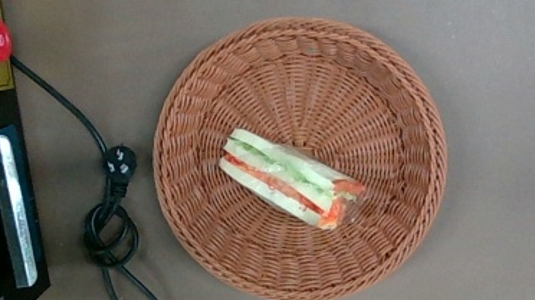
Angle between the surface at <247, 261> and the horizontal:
54°
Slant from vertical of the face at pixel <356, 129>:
88°
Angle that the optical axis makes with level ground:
77°
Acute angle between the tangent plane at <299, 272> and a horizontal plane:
49°
